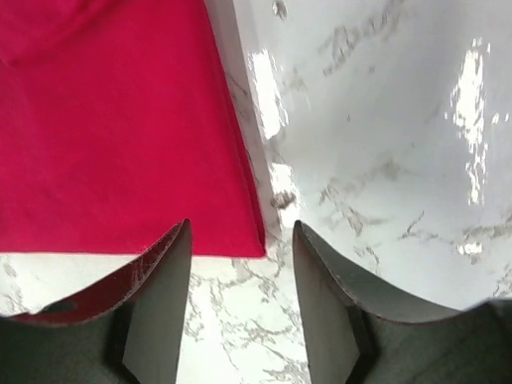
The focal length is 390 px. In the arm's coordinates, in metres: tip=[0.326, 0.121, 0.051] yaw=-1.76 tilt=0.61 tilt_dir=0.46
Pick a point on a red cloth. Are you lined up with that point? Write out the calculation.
Red cloth: pixel (85, 128)
Going straight down, the gripper lands at: (275, 192)
Offset right in the image ≈ -0.098 m
Offset up in the image ≈ 0.025 m
Image right, in the arm's axes = (cos(yaw), sin(yaw)) = (cos(-1.76), sin(-1.76)) = (-0.188, -0.982)
Image up, in the arm's axes = (-sin(yaw), cos(yaw)) = (0.982, -0.188)
Move = offset right * image right + offset up * image up = -0.098 * (-0.188, -0.982) + 0.025 * (0.982, -0.188) = (0.043, 0.092) m
Goal = tip + move = (0.326, 0.121) + (0.043, 0.092) = (0.369, 0.213) m
Distance to move = sqrt(0.043^2 + 0.092^2) = 0.102 m
Lined up (within 0.02 m)? 0.102 >= 0.02, so no
